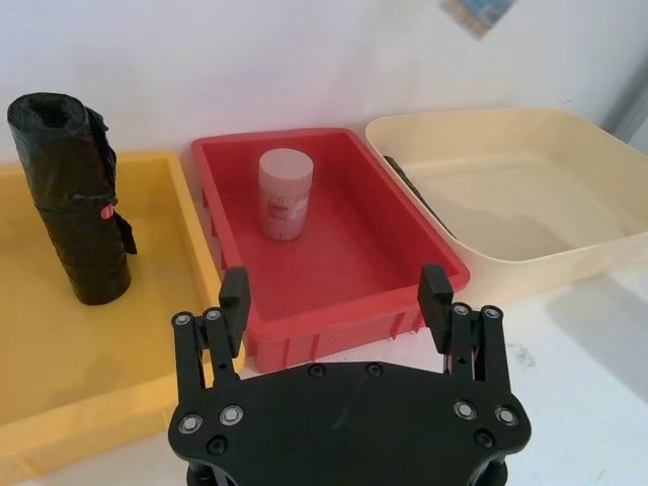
Query: Which lies at a shorter distance from the camera: the surface at (226, 137) or the surface at (32, 132)?
Result: The surface at (32, 132)
Query: How far apart are the surface at (32, 132) and the surface at (226, 137) in real space, point to point? No need to be exact. Don't use digits.
Result: Twenty-one centimetres
Query: Calculate the distance from the surface at (106, 464) to the surface at (61, 346). No need to be exact. Don't use digits.
Result: Ten centimetres
Query: Work out how far the surface at (61, 346) is from the camera's viewpoint. No need to be exact. Don't use digits.
Result: Thirty centimetres
Query: Say the depth of the surface at (228, 444). No need to be exact. Don't use digits.
Result: Ten centimetres
Query: Which is nearest the camera out of the surface at (95, 227) and the surface at (128, 46)?
Result: The surface at (95, 227)
Query: How far from the camera would you say the surface at (106, 464) is? No need to be exact. Don't use digits.
Result: Twenty-five centimetres
Query: Please estimate how far the surface at (95, 227) lies from the surface at (128, 46). No need to be exact. Don't use digits.
Result: Sixteen centimetres
